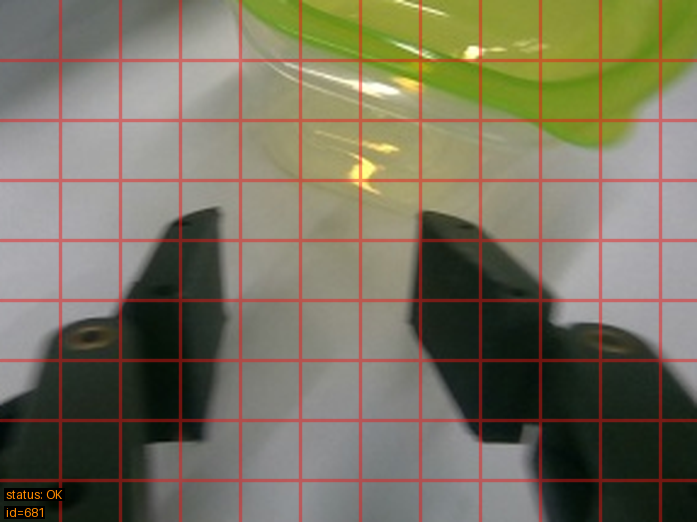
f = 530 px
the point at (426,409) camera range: 0.125 m.
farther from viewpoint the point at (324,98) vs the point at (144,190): The point at (324,98).
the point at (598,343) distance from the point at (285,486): 0.068 m.
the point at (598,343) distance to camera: 0.077 m.
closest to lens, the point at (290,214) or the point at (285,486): The point at (285,486).
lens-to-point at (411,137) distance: 0.159 m.
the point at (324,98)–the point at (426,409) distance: 0.093 m.
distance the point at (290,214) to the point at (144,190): 0.039 m.
